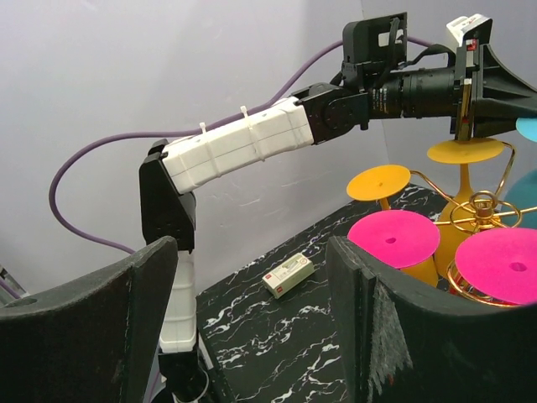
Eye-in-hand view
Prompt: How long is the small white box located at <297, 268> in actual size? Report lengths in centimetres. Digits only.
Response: 11.8

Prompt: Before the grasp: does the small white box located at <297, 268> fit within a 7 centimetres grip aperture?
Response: Yes.

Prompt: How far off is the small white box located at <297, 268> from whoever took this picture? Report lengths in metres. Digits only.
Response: 0.759

